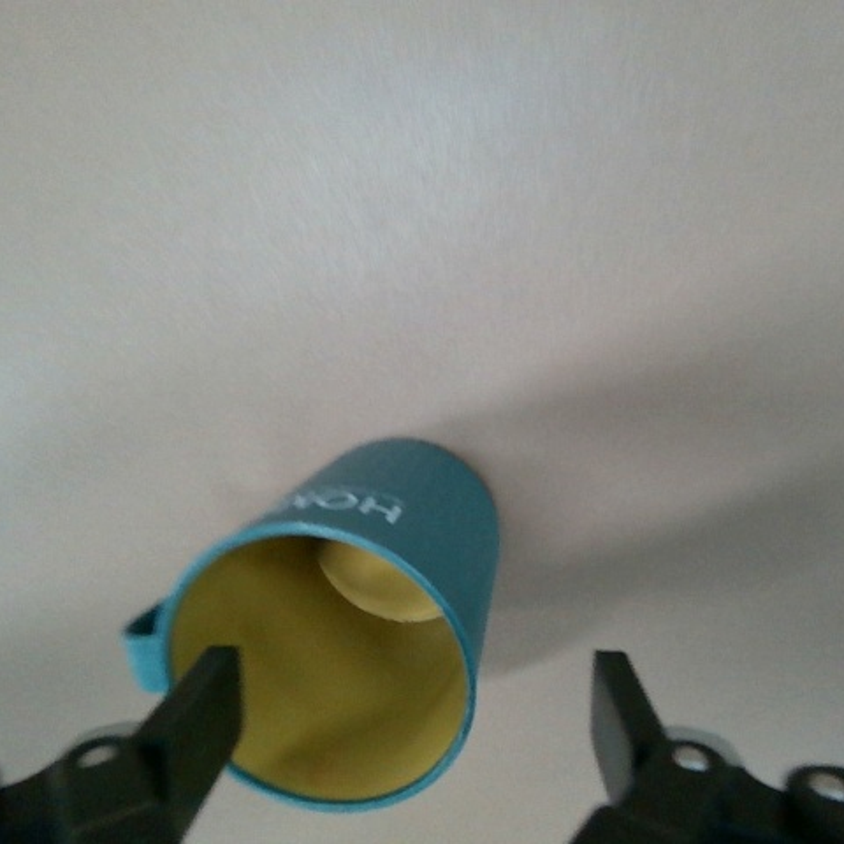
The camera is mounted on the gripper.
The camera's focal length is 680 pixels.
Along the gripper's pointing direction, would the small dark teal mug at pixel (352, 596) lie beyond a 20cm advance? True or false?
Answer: False.
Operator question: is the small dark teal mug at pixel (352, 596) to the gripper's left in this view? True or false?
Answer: True.
